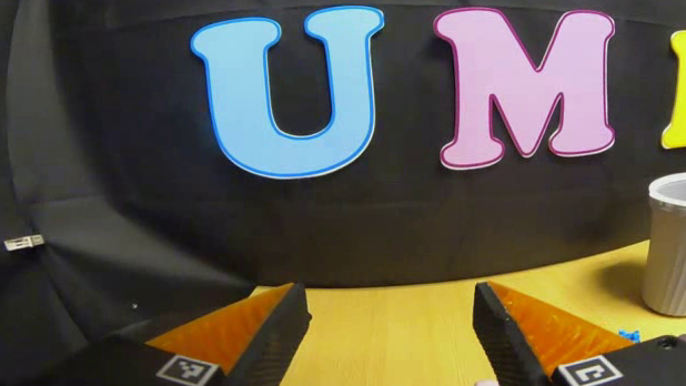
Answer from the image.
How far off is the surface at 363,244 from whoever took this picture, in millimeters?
622 mm
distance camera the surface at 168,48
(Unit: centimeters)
48.8 cm
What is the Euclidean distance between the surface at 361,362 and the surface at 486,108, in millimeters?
472 mm
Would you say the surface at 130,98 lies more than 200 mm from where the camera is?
yes
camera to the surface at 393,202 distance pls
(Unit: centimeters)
57.9 cm
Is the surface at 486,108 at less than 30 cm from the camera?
no
